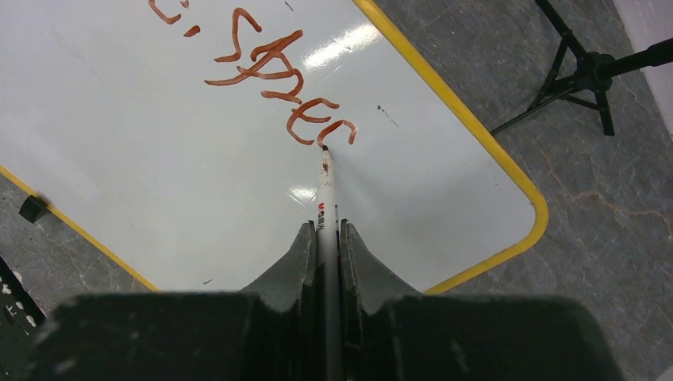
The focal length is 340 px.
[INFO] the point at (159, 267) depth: 27.6 centimeters
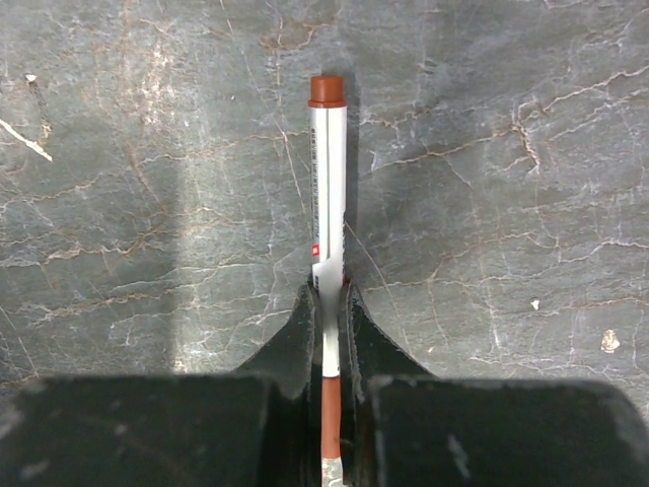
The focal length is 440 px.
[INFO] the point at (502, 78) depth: 12.0 centimeters
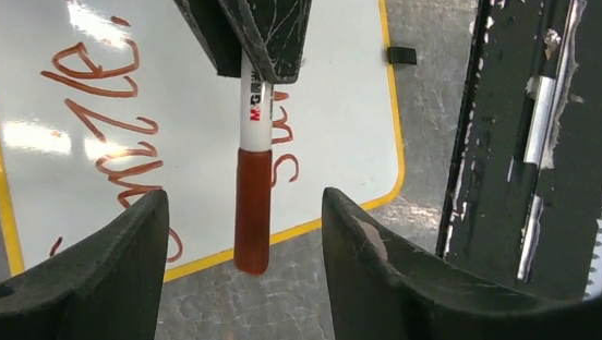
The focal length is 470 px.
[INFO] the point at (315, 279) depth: 42.4 centimeters
